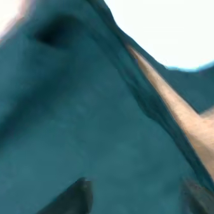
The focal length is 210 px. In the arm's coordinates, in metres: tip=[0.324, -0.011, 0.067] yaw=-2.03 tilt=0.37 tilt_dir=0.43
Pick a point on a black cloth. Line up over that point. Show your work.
Black cloth: at (49, 125)
Going straight down, the gripper lands at: (163, 136)
Gap right in the picture ≈ -0.110 m
Gap up in the picture ≈ 0.000 m
Picture right, in the arm's axes = (cos(yaw), sin(yaw)) = (cos(-2.03), sin(-2.03)) = (-0.443, -0.896)
Picture up, in the arm's axes = (-sin(yaw), cos(yaw)) = (0.896, -0.443)
Move = gap right * picture right + gap up * picture up = -0.110 * (-0.443, -0.896) + 0.000 * (0.896, -0.443) = (0.049, 0.099) m
Target = tip + move = (0.324, -0.011) + (0.049, 0.099) = (0.373, 0.088) m
Distance to move = sqrt(0.049^2 + 0.099^2) = 0.110 m
Lined up to begin with (within 0.02 m)? 0.110 >= 0.02, so no
